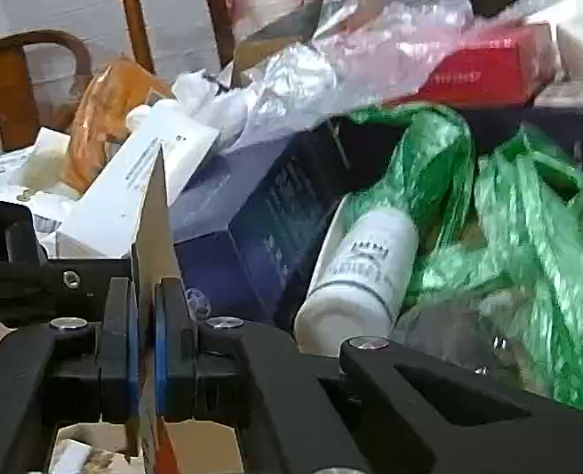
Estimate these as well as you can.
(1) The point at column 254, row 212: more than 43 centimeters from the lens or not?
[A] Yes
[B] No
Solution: B
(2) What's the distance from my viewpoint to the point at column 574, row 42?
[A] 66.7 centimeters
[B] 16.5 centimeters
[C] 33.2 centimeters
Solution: C
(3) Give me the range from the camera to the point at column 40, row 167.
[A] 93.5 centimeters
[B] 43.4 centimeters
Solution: B
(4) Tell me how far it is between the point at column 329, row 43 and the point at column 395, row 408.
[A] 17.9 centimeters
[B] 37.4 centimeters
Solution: B
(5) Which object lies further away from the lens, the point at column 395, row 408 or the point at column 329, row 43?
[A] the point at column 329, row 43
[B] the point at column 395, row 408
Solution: A
